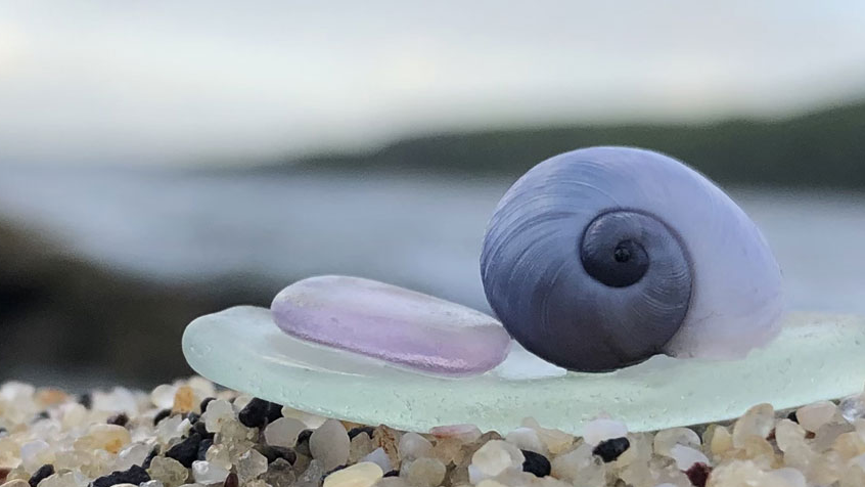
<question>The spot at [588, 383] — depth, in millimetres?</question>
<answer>Roughly 37 millimetres.</answer>
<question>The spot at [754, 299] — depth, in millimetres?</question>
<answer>Roughly 36 millimetres.</answer>
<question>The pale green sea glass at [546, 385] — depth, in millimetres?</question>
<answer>Roughly 37 millimetres.</answer>
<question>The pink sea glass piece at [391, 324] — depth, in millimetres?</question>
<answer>Roughly 37 millimetres.</answer>
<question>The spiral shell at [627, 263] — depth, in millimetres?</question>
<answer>Roughly 35 millimetres.</answer>
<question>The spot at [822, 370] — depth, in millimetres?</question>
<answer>Roughly 37 millimetres.</answer>
